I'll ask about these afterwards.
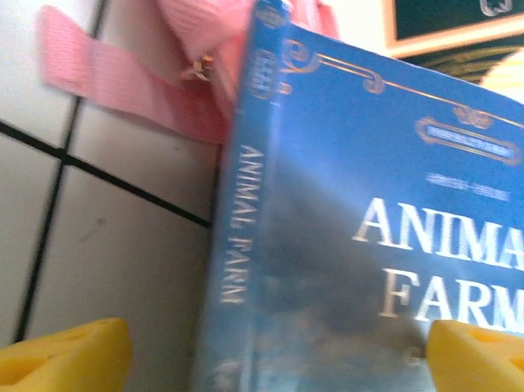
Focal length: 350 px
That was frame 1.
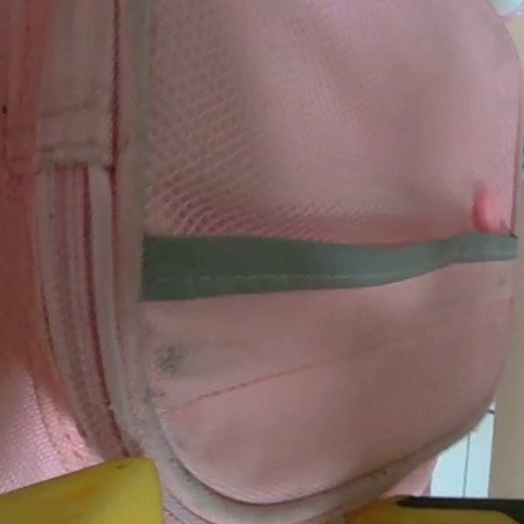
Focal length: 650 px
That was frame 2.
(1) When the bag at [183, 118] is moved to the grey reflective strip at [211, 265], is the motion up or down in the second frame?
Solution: Down
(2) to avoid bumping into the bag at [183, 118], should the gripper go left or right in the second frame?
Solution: Right
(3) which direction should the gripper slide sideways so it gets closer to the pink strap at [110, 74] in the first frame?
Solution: Left
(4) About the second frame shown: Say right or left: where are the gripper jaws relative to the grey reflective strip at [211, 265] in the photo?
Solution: Right
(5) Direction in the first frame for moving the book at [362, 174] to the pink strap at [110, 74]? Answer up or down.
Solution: Up
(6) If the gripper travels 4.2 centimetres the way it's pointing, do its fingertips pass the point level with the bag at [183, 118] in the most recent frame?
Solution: Yes
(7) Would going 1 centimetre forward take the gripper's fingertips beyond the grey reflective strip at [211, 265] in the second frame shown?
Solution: No
